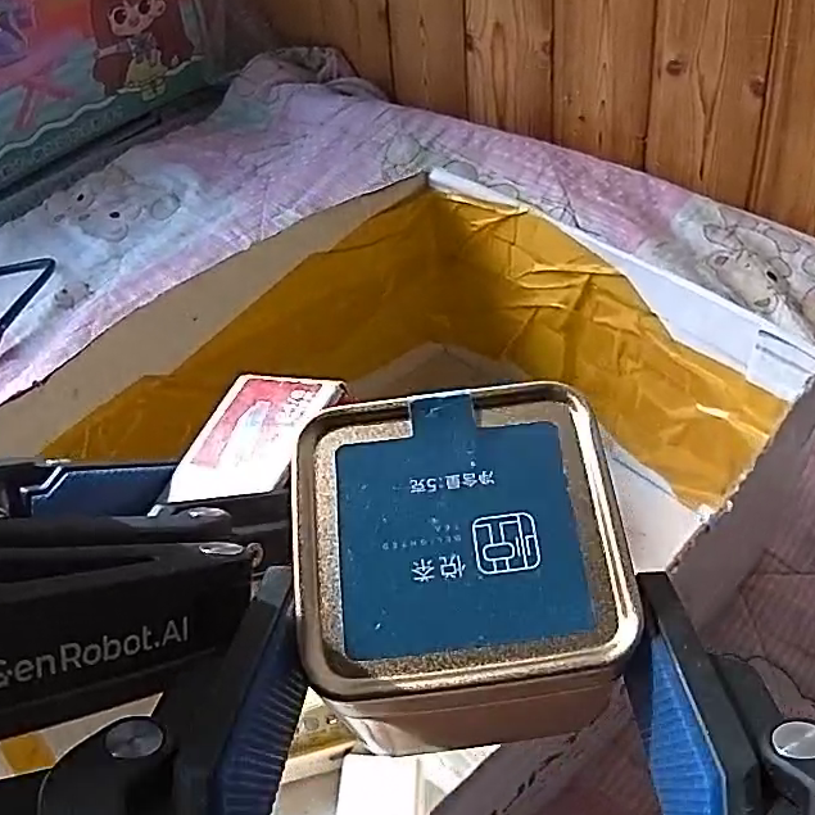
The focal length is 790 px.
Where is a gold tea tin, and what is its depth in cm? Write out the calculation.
Location: (469, 605)
Edge pixels: (295, 588), (627, 549)
Size in pixels = sqrt((627 - 295)**2 + (588 - 549)**2) = 334 px
True size ~ 4.7 cm
Depth = focal length * true size / size in pixels = 790 * 4.7 / 334 = 11.1 cm
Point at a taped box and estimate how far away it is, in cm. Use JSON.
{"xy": [419, 286], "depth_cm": 42.2}
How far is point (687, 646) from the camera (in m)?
0.10
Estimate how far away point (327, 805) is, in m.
0.27
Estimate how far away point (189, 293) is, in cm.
32.2
